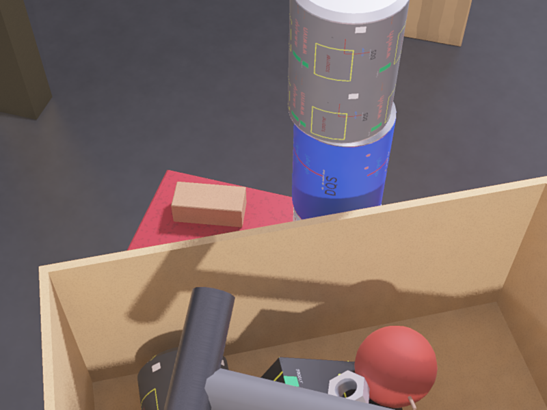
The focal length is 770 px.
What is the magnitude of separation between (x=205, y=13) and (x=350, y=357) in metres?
1.709

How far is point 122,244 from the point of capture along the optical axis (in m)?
1.697

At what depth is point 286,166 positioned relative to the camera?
1844 millimetres

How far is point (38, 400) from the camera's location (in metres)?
1.467

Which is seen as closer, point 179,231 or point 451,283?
point 451,283

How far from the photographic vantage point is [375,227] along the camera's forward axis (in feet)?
1.886

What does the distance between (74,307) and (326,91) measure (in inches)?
9.63

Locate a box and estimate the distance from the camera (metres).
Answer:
(209,204), 0.751 metres

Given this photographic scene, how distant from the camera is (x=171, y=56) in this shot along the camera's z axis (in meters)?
2.097

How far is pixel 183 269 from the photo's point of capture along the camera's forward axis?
0.561 m

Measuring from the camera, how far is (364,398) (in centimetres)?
53.4

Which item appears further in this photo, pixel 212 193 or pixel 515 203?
pixel 212 193

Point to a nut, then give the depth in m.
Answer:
(349, 384), 0.552 m

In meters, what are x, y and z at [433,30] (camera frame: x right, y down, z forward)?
(0.437, -0.476, 2.104)

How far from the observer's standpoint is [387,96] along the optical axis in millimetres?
514

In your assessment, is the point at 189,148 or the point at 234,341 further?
the point at 189,148

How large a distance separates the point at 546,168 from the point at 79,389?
150.9 centimetres

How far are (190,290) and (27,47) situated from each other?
140.8 cm

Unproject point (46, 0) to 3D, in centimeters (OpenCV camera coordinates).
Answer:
(-66.4, -59.8, 225.5)
